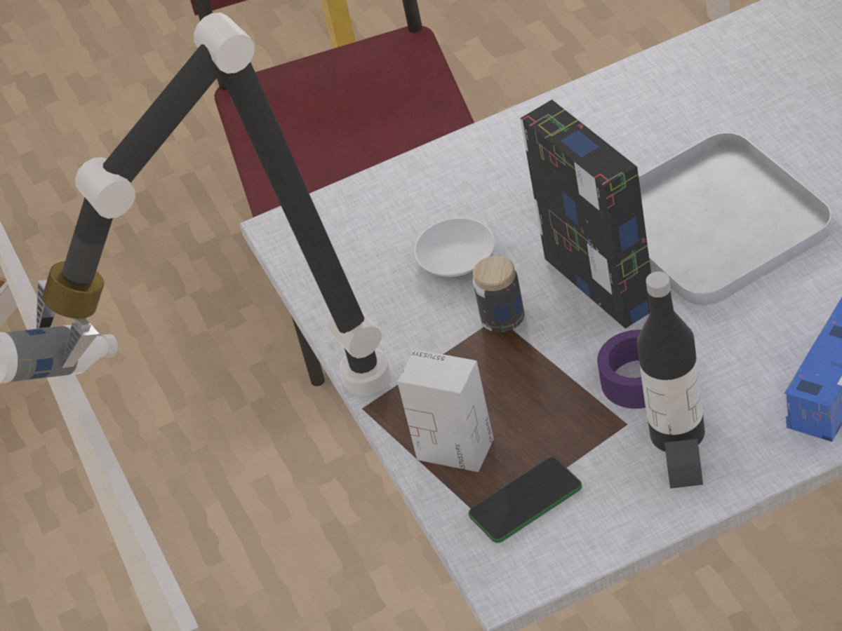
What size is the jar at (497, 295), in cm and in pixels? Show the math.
Actual span ≈ 11.3 cm
Edges: (490, 257), (505, 331)
Span in pixels = √((505 - 490)² + (331 - 257)²) = 76 px
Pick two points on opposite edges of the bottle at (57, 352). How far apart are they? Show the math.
Actual span ≈ 6.4 cm
Edges: (54, 327), (60, 376)
Span in pixels = √((60 - 54)² + (376 - 327)²) = 49 px
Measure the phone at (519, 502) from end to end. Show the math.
Actual span ≈ 14.8 cm
Edges: (481, 528), (568, 470)
Span in pixels = √((568 - 481)² + (528 - 470)²) = 105 px
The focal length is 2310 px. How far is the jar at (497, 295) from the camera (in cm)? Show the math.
Distance = focal length · actual span / span in pixels = 2310 · 11.3 / 76 = 343.5 cm
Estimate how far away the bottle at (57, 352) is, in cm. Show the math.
Distance = focal length · actual span / span in pixels = 2310 · 6.4 / 49 = 301.7 cm
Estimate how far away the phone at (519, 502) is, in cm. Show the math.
Distance = focal length · actual span / span in pixels = 2310 · 14.8 / 105 = 325.6 cm
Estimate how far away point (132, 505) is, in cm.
289.3
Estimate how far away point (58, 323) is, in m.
4.716
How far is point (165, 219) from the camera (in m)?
4.883
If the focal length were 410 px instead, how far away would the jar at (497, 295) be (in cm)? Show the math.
Distance = focal length · actual span / span in pixels = 410 · 11.3 / 76 = 61.0 cm
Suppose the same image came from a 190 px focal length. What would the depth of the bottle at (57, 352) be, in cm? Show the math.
Distance = focal length · actual span / span in pixels = 190 · 6.4 / 49 = 24.8 cm
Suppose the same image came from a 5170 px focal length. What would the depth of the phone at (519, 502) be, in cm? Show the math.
Distance = focal length · actual span / span in pixels = 5170 · 14.8 / 105 = 728.7 cm
